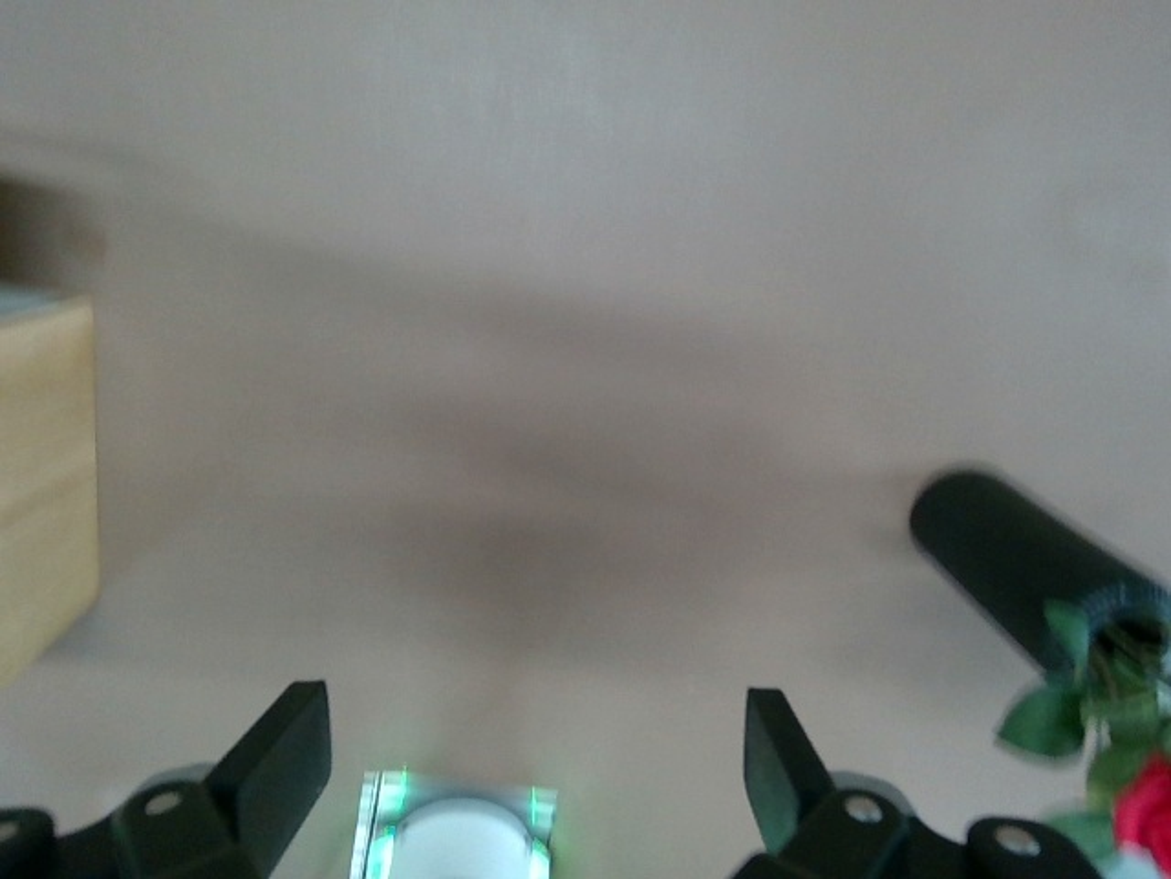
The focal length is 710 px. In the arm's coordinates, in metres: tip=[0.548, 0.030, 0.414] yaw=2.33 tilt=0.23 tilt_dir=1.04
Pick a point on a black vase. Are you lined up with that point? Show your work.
Black vase: pixel (1016, 559)
Spot straight below the gripper: (536, 350)
Gap right in the image ~ 0.328 m
Gap up in the image ~ -0.131 m
Image right, in the arm's axes = (cos(yaw), sin(yaw)) = (cos(2.33), sin(2.33)) = (-0.688, 0.725)
Image up, in the arm's axes = (-sin(yaw), cos(yaw)) = (-0.725, -0.688)
Move = gap right * image right + gap up * image up = 0.328 * (-0.688, 0.725) + (-0.131) * (-0.725, -0.688) = (-0.131, 0.328) m
New position = tip + move = (0.548, 0.030) + (-0.131, 0.328) = (0.417, 0.358) m
Length of the move = sqrt((-0.131)**2 + 0.328**2) = 0.353 m
Lined up (within 0.02 m)? 0.353 >= 0.02, so no
